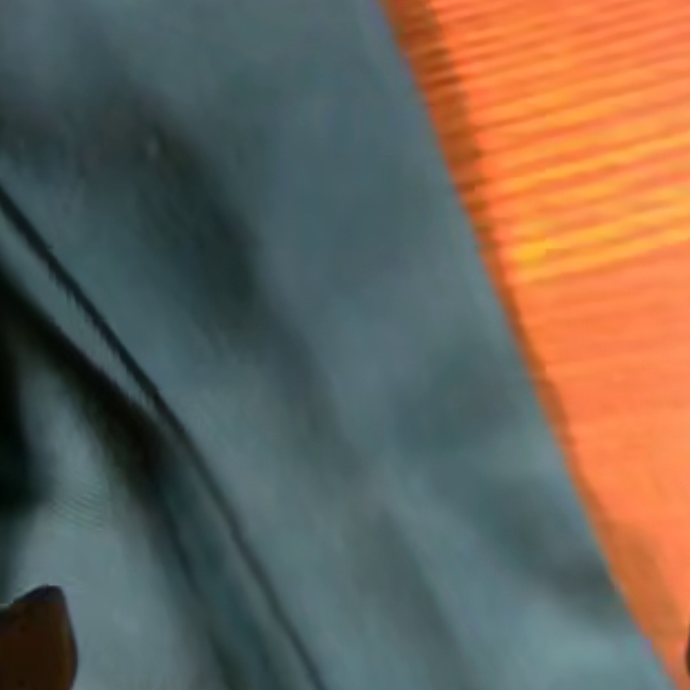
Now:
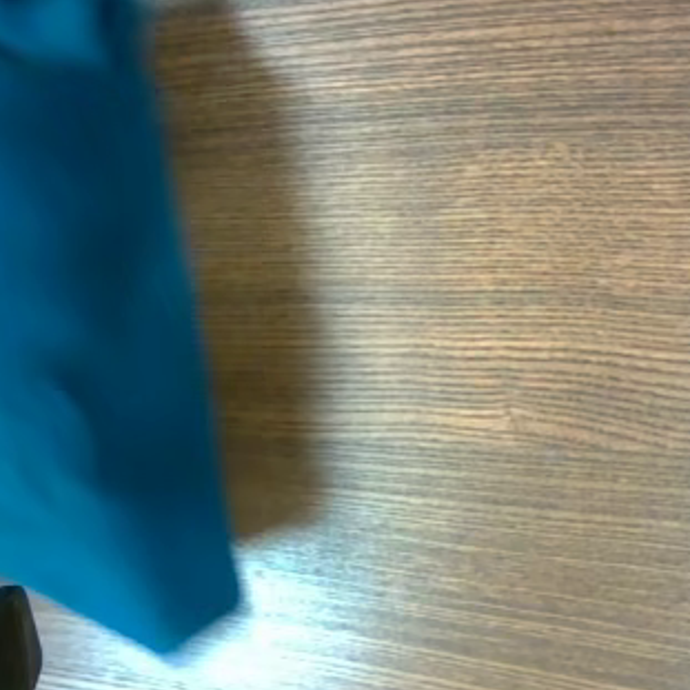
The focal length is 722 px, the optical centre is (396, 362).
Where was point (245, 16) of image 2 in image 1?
out of view
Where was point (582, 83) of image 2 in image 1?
out of view
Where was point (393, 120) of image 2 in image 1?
out of view
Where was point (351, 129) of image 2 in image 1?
out of view
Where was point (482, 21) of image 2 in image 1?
out of view
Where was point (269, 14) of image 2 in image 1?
out of view
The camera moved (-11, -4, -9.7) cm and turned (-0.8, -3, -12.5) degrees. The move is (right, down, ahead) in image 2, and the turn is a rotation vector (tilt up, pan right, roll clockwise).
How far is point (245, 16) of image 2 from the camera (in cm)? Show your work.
Same point in image 1: out of view, so can't triangulate
Depth by eye ≈ 24.3 cm
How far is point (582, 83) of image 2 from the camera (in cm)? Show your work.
Same point in image 1: out of view, so can't triangulate
Depth by eye ≈ 22.0 cm
